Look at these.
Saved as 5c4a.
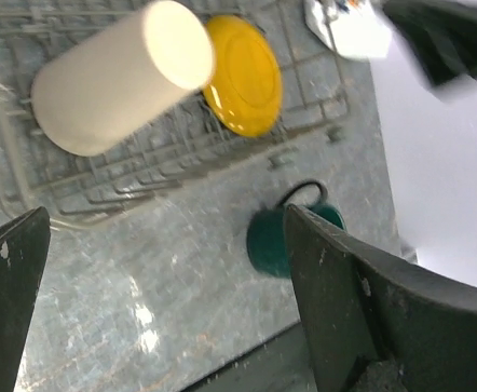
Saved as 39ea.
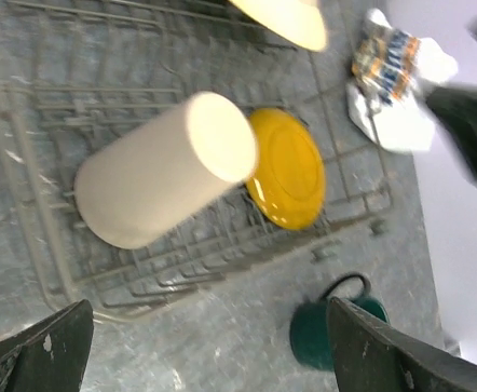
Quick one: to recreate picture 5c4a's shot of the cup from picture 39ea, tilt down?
Yes.
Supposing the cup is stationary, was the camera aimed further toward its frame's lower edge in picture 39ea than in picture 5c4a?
No.
